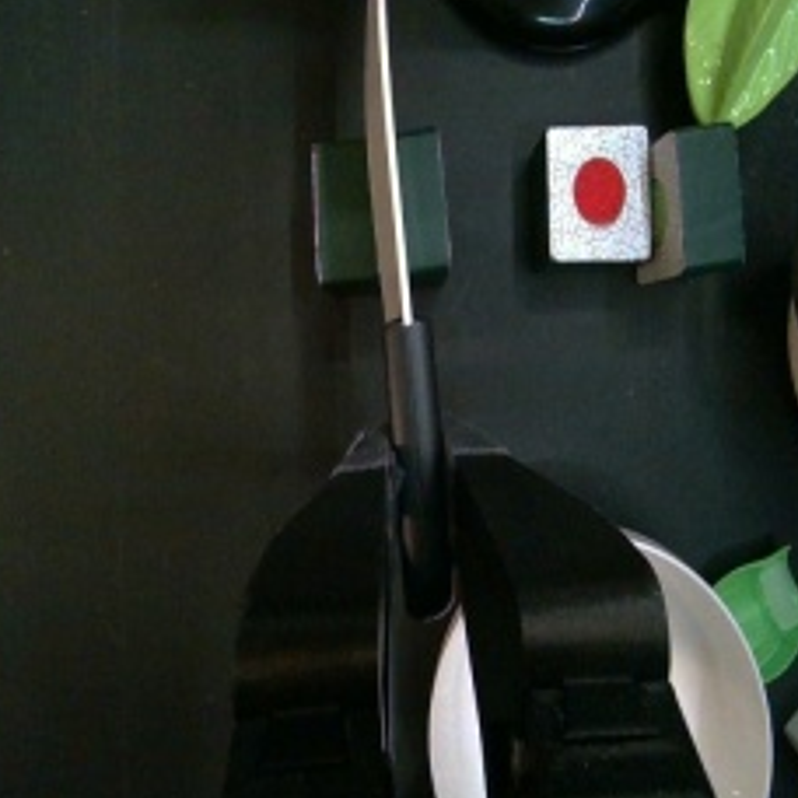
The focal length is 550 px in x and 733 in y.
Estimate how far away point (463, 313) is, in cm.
23.7
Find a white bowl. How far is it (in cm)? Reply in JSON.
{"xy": [719, 684], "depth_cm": 22.1}
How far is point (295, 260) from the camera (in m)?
0.24
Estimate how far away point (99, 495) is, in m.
0.24
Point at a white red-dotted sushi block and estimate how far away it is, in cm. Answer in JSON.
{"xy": [596, 176], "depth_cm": 21.3}
